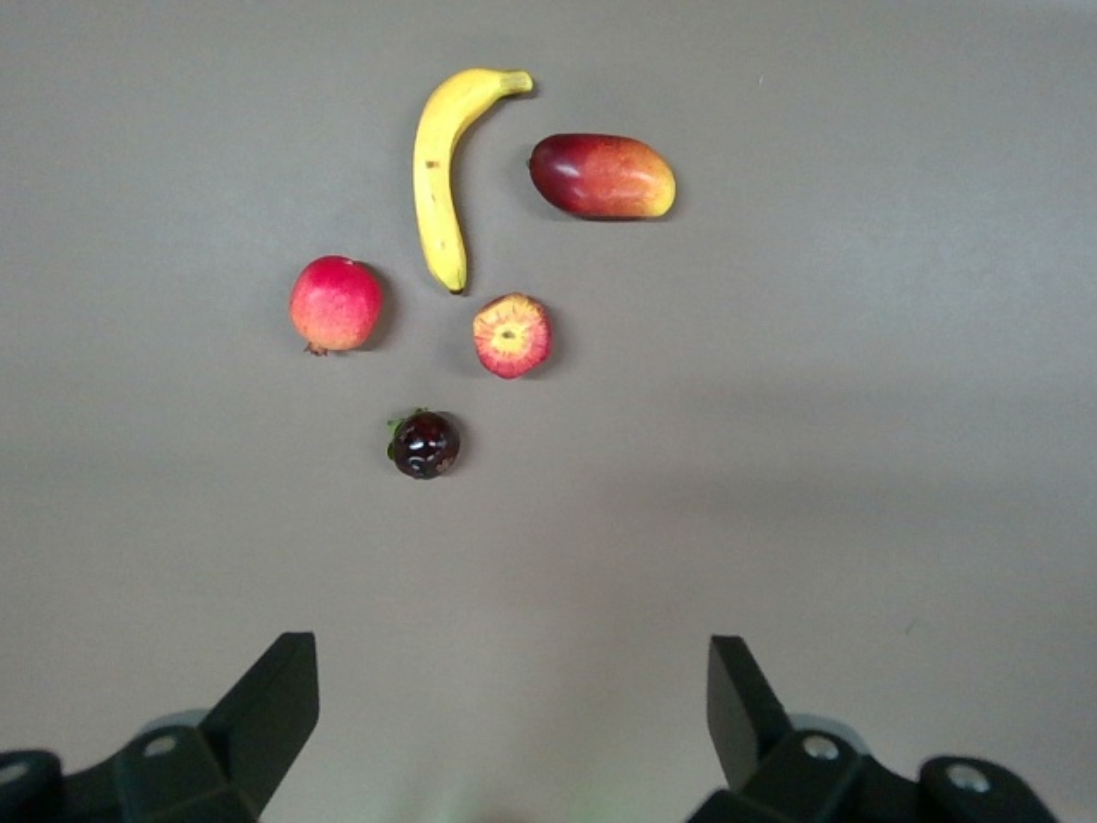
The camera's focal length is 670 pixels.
<question>Looking at the dark fruit at (424, 444), how wide is it? Report lengths in centimeters. No need to be exact.</question>
<answer>~6 cm.</answer>
